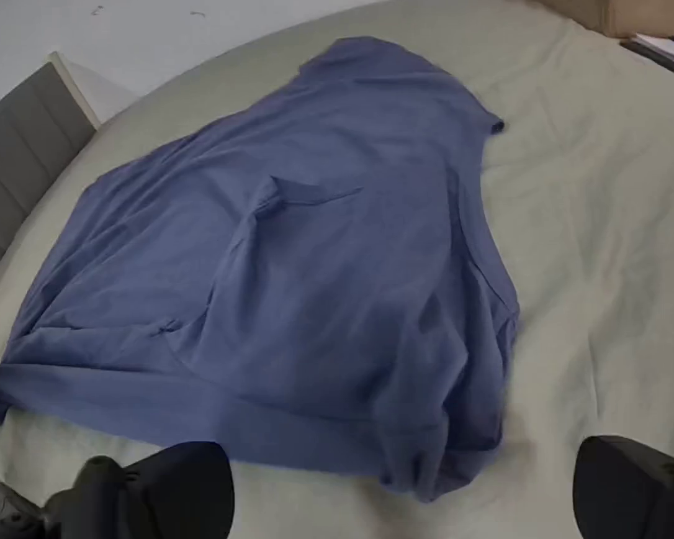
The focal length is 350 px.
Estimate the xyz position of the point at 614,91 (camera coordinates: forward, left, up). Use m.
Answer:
(0.268, -0.288, 0.200)

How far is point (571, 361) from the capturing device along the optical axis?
0.144 m

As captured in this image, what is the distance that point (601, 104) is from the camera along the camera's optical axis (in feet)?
0.852

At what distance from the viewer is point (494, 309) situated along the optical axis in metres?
0.173

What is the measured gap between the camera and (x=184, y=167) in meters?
0.393

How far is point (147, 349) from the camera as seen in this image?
23.5cm

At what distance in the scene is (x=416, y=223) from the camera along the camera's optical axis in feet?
0.738

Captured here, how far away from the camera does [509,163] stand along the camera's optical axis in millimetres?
243

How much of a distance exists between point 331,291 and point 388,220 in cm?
6.5

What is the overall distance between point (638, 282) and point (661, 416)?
0.080 m

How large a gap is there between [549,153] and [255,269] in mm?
241

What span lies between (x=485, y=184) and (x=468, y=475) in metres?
0.195

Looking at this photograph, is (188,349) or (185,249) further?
(185,249)

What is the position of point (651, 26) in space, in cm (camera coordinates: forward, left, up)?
(33.5, -50.4, 43.3)

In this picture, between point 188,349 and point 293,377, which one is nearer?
point 293,377

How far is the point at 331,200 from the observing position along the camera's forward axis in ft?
0.873

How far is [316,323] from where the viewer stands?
0.653ft

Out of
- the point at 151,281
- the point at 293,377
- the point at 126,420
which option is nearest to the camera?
the point at 293,377

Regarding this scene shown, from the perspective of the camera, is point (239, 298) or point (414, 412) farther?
point (239, 298)

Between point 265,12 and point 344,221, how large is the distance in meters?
1.040

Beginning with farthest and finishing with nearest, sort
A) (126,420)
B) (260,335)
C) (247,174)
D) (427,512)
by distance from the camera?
(247,174) → (126,420) → (260,335) → (427,512)

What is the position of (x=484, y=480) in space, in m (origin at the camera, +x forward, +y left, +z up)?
(0.129, -0.062, -0.095)

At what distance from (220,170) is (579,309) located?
34.5 cm
